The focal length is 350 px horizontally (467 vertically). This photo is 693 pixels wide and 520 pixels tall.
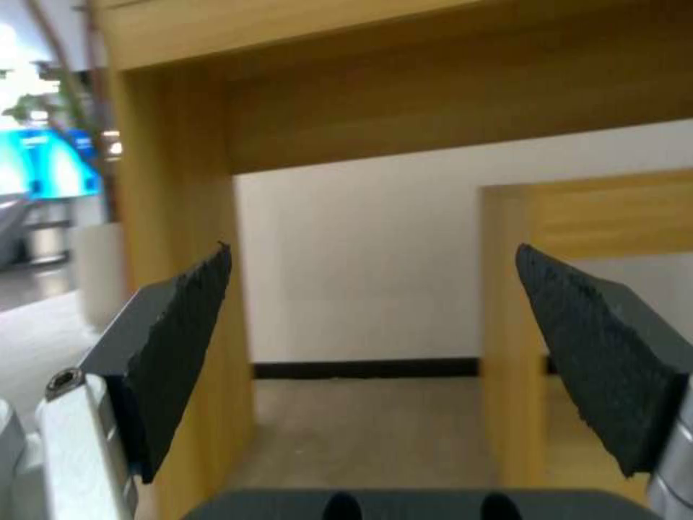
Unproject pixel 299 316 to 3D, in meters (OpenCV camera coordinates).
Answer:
(-0.190, 0.167, 1.371)

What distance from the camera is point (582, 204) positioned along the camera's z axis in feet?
1.647

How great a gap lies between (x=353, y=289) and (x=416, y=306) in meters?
0.237

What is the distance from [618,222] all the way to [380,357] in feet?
3.019

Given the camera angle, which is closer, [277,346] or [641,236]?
[641,236]

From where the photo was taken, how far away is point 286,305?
4.521 feet

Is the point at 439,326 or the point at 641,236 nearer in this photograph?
the point at 641,236

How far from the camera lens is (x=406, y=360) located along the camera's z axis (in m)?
1.294

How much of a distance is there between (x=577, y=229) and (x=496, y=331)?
1.127 feet

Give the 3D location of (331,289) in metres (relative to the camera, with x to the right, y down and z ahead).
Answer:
(-0.061, 0.086, 1.331)

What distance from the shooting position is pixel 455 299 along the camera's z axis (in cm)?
123.2

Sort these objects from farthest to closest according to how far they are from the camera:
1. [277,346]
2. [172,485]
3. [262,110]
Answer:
[277,346]
[262,110]
[172,485]

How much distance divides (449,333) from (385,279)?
0.269 metres

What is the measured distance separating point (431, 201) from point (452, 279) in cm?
21.8

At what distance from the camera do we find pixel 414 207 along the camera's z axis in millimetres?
1228

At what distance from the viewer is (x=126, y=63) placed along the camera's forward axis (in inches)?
24.45

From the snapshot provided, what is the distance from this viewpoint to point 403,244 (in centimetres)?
125.2

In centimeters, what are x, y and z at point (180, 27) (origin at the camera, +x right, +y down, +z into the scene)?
(-29.5, -30.8, 61.2)

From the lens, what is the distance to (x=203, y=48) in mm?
603

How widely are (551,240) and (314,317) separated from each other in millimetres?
965

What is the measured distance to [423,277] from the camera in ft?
4.096

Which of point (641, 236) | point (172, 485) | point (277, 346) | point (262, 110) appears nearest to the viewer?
point (641, 236)
